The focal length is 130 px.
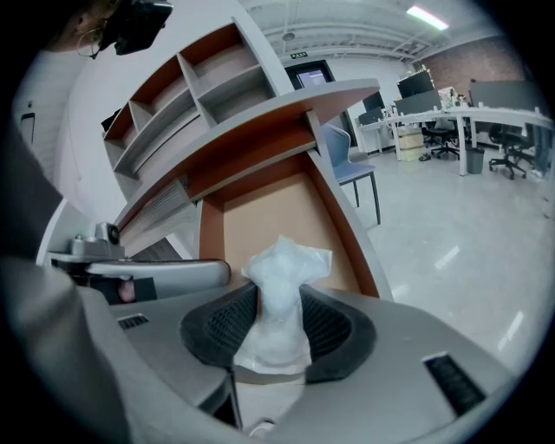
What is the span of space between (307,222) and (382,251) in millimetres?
775

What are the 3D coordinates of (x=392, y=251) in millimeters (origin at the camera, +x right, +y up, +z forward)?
(675, -199, 617)

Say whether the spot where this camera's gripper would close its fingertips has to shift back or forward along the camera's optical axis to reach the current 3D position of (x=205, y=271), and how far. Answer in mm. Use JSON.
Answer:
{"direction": "back", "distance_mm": 23}

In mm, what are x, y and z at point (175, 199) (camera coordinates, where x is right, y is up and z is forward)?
(-171, 31, 183)

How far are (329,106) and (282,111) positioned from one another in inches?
3.16

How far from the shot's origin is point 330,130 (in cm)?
97.3

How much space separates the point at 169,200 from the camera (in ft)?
0.601

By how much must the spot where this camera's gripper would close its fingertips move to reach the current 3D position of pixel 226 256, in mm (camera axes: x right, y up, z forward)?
(-77, -8, 93)

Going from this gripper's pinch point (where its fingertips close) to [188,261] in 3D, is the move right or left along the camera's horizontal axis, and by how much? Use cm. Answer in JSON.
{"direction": "left", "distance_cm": 5.5}

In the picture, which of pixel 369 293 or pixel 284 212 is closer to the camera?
pixel 369 293

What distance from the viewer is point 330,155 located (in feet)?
3.448

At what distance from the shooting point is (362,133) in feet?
8.362

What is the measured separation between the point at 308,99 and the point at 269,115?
0.043m

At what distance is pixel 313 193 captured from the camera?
20.4cm

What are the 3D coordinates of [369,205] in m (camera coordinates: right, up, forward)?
(0.857, 0.118, 1.078)

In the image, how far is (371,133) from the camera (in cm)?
251.5

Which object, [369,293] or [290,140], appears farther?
[290,140]

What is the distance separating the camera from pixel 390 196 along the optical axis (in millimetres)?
1049

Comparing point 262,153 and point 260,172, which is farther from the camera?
point 260,172

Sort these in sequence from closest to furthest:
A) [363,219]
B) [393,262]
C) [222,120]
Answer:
[222,120] < [393,262] < [363,219]

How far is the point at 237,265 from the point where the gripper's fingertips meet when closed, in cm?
10.0

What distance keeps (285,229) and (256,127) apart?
0.143m

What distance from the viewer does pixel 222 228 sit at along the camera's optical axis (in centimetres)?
22.0

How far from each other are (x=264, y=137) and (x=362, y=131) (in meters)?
3.725

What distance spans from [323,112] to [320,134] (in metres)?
0.055

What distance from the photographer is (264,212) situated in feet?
0.716

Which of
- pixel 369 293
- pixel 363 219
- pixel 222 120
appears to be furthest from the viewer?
pixel 363 219
